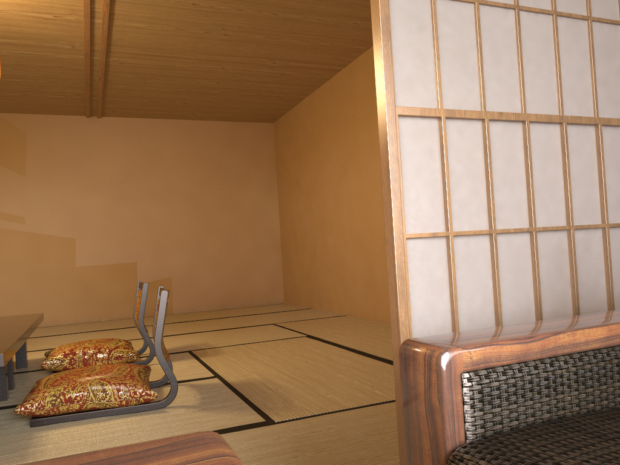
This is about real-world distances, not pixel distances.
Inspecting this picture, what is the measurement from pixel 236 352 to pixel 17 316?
5.10 feet

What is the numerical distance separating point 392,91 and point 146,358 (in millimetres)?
3133

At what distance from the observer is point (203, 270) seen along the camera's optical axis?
6991 millimetres

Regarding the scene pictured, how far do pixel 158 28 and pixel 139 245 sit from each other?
3180 millimetres

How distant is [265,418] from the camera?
7.34 ft

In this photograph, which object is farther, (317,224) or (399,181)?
(317,224)

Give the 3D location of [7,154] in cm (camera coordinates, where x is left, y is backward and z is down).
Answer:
(349, -619, -102)

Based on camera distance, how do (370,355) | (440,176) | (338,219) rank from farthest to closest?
(338,219) → (370,355) → (440,176)

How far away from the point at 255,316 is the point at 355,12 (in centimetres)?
333

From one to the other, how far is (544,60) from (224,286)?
491 cm

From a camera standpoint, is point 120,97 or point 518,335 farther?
point 120,97

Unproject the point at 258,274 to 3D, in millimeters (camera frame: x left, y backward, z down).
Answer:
(701, -7270, 424)

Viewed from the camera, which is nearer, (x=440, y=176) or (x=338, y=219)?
(x=440, y=176)

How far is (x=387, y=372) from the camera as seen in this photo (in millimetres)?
2936

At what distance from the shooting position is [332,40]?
4644 mm

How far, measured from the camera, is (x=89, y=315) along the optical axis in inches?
254

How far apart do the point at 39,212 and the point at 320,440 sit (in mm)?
5516

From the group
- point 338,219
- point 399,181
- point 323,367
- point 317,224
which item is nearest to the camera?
point 399,181

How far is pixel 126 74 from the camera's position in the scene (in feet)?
17.0

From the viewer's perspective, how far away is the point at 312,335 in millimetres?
4416

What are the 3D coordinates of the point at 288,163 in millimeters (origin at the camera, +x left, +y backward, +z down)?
(279, -6972, -1040)

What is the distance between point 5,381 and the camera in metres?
2.82

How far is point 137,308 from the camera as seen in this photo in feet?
12.7
